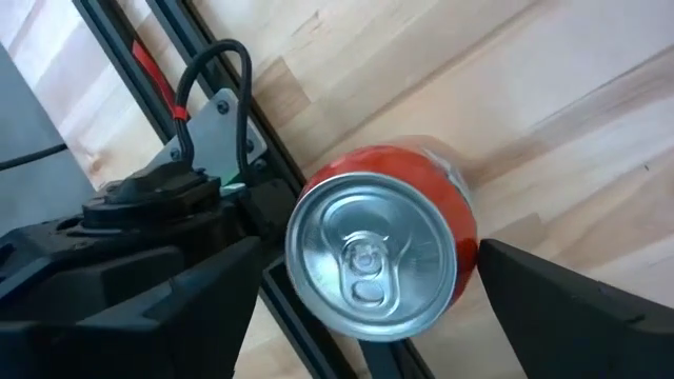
Input: How much up or down, in end-effector terms, separates the jaws' aim from the silver cola can (inches)? Number only. Positive means up.
Output: 0.4
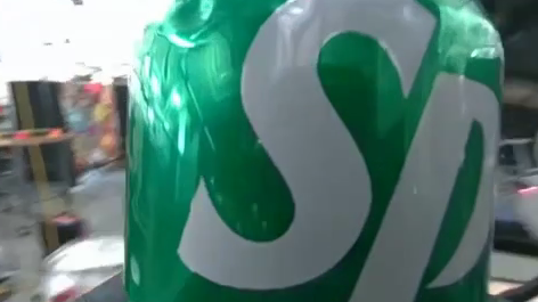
Input: How much up or down, in end-effector terms, separates the jaws' aim from the green Sprite can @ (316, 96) (inches)? Number only. Use signs: + is up.
Output: 2.0
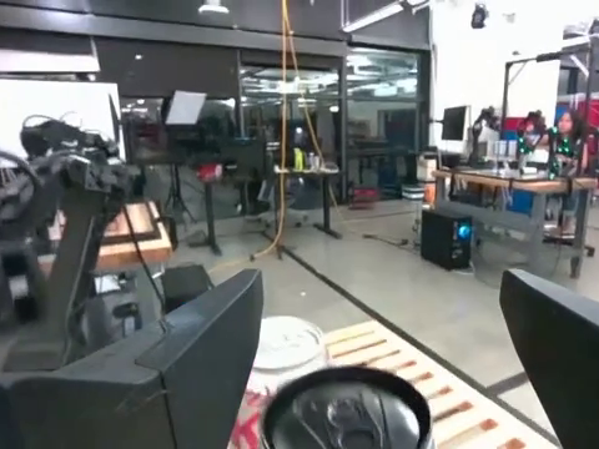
Input: How much up or down, in end-effector terms, separates the jaws' aim from the can @ (291, 356) (inches)? Number only. Use signs: + is up.
Output: -3.6
